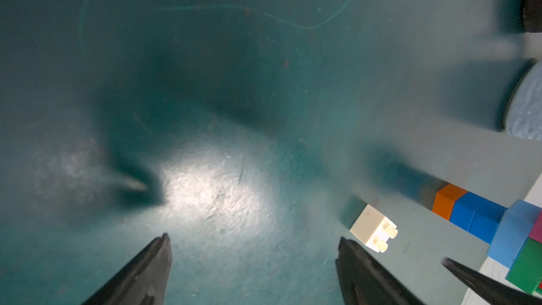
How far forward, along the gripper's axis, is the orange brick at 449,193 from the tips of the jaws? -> 5.3 inches.
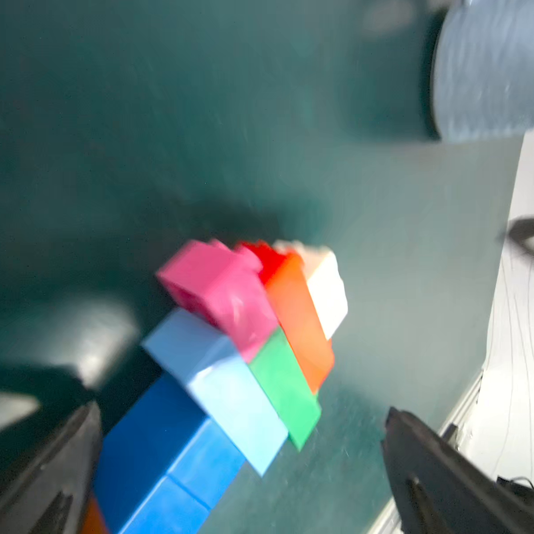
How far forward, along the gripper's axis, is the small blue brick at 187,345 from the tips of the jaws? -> 0.5 inches.
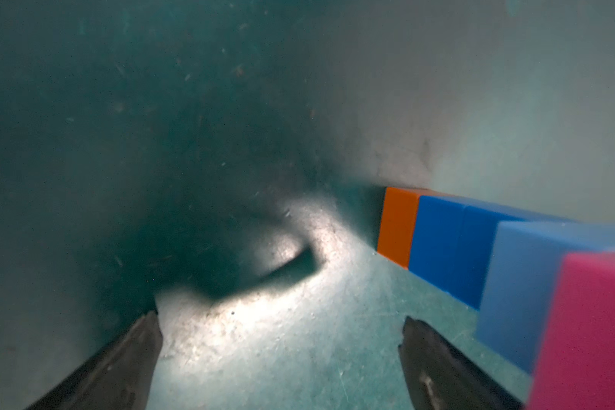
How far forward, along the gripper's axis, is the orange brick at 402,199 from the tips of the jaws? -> 1.4 inches.
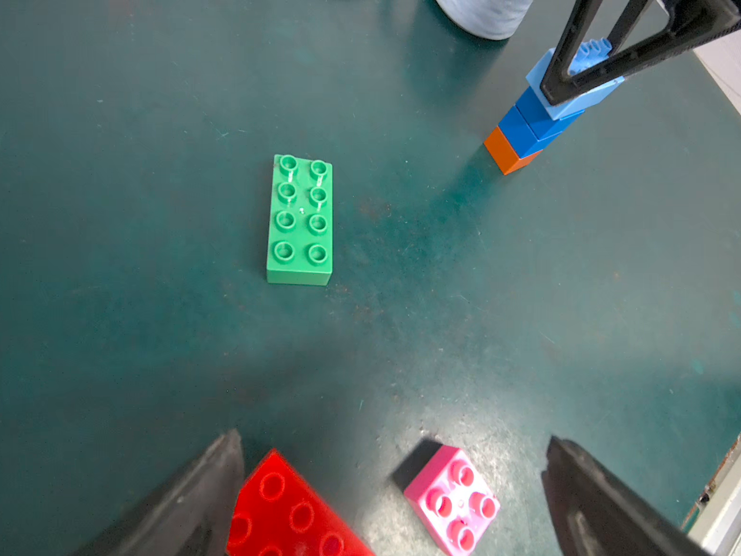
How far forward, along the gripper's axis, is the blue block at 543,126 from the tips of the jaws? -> 6.8 inches.
